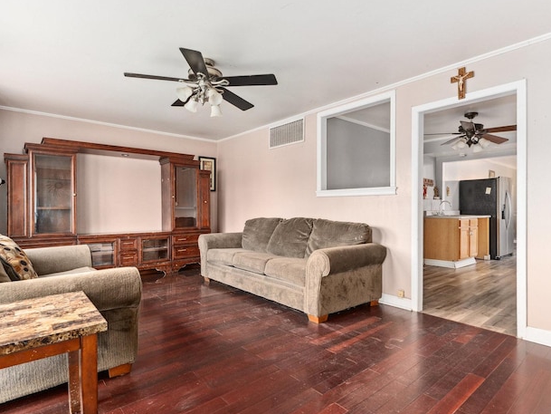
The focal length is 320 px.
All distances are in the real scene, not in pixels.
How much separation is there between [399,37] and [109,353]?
314cm

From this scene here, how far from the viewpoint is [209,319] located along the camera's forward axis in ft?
10.4

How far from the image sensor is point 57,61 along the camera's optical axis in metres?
3.00

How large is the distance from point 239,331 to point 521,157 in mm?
2863

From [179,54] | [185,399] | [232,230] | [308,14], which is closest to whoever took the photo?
[185,399]

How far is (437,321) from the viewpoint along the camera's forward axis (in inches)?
124

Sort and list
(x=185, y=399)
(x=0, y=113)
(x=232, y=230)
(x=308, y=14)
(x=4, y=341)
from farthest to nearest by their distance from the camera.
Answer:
(x=232, y=230) > (x=0, y=113) > (x=308, y=14) > (x=185, y=399) > (x=4, y=341)

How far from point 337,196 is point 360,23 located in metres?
2.23

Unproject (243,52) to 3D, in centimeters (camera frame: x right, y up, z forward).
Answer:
(-28, 137, 285)

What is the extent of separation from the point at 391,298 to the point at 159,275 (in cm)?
355

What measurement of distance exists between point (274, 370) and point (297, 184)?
3.05m

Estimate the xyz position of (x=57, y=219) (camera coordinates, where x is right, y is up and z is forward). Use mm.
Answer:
(-3040, -177, 4448)

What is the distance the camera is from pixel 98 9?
2224 millimetres

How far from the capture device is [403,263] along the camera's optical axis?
353 centimetres

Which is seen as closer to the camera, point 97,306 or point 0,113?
point 97,306

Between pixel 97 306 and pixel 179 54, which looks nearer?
pixel 97 306

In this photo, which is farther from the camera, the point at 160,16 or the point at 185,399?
the point at 160,16

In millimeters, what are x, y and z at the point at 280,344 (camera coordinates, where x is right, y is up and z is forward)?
(43, -1110, 2593)

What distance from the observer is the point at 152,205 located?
18.7 ft

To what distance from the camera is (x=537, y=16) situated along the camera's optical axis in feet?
7.63

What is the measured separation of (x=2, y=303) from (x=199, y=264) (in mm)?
4310

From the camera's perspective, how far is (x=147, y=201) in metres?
5.66

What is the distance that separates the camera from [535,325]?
8.75 ft
